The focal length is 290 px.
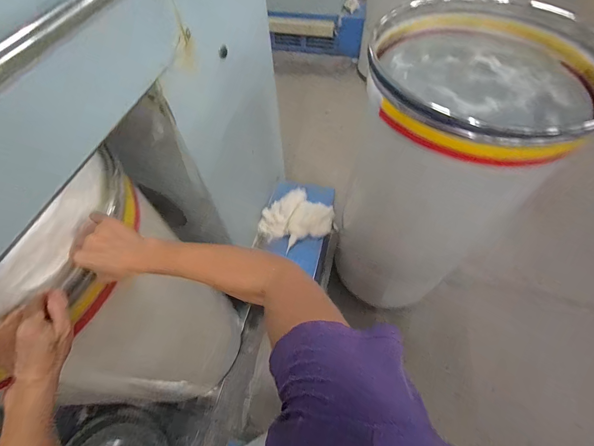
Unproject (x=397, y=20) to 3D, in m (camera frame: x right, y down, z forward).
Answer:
(0.252, -0.508, 0.731)

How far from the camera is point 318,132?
82.98 inches

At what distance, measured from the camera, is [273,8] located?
2344 millimetres

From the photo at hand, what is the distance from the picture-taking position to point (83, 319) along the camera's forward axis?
0.444 meters

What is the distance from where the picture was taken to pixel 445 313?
4.377 ft

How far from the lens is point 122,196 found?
493 mm

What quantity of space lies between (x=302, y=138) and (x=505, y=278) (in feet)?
5.056

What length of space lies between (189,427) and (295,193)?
1.053 m

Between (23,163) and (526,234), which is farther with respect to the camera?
(526,234)

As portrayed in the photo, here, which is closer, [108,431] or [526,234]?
[526,234]

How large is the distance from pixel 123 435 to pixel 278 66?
104.10 inches

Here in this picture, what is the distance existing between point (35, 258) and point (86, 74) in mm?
278

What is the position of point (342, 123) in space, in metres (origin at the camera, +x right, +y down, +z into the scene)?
(0.331, -0.720, 2.111)

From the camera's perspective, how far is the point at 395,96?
0.626 metres

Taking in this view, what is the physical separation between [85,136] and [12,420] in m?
0.392

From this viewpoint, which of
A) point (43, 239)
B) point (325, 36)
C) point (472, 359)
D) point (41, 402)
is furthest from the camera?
point (325, 36)

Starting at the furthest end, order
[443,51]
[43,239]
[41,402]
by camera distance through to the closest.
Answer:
[443,51]
[43,239]
[41,402]

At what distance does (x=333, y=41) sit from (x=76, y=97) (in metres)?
2.513

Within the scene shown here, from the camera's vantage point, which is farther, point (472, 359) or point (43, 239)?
point (472, 359)

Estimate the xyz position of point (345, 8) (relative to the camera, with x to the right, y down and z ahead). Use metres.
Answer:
(0.391, -1.723, 2.339)

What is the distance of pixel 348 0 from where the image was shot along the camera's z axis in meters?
2.327

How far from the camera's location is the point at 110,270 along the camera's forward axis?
39.5 centimetres

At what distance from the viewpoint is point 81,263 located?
0.389 m
